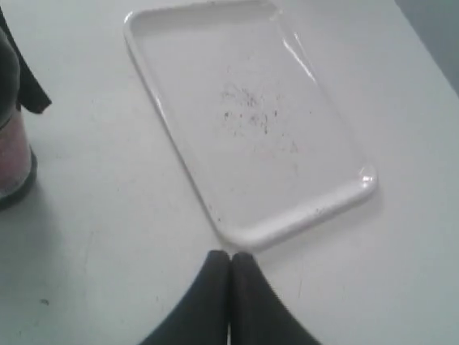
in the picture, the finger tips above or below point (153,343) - Above.
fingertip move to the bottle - 120 millimetres to the left; 5 millimetres up; 106 millimetres forward.
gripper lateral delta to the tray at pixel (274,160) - 46 millimetres to the right.
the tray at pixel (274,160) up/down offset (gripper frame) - 47 millimetres down.
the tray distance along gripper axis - 269 millimetres.
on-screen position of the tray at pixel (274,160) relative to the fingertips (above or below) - Above.
